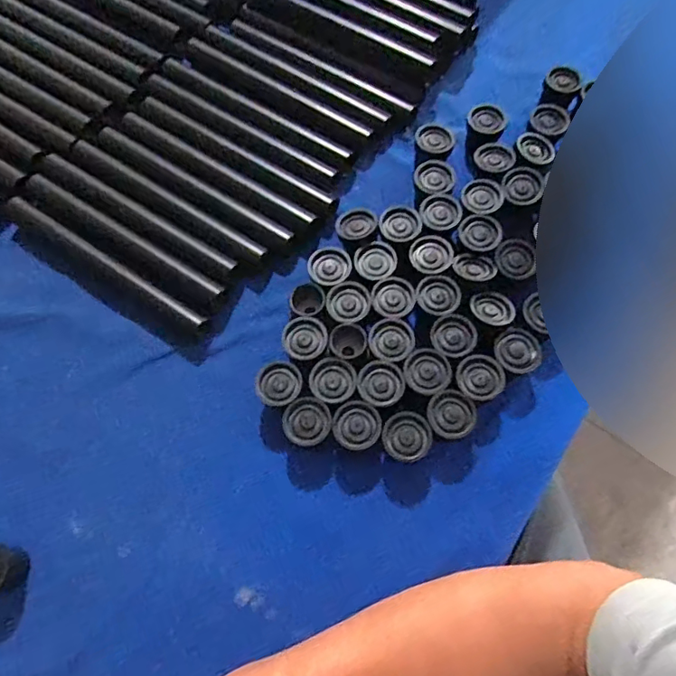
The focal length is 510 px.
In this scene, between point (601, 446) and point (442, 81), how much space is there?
2.817 ft

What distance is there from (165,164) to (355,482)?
1.091 feet

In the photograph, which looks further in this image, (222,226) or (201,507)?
(222,226)

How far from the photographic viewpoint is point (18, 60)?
51.8 cm

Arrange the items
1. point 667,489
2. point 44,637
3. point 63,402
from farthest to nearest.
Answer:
point 667,489
point 63,402
point 44,637

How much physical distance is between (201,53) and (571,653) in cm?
58.0

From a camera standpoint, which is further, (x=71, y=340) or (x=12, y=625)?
(x=71, y=340)

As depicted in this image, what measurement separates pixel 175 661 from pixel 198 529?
0.085m

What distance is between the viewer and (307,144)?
48.2cm

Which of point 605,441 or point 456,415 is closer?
point 456,415

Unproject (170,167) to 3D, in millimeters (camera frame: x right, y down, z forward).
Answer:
(-156, -158, 473)

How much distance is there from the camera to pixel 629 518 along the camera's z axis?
104.4 centimetres

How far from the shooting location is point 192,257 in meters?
0.438

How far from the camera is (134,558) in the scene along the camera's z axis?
0.369 m

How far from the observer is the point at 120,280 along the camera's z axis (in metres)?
0.435

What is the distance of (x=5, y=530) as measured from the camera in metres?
0.379

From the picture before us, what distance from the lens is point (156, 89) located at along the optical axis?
0.499m

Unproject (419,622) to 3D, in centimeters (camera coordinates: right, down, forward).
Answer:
(4.7, 16.4, 29.3)

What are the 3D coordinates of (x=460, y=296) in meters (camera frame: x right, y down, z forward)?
(0.097, -0.033, 0.404)

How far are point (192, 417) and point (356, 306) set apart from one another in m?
0.157

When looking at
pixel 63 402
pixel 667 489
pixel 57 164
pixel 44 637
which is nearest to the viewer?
pixel 44 637

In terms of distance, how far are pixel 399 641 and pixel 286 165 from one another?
1.270 feet

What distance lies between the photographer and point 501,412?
0.401m
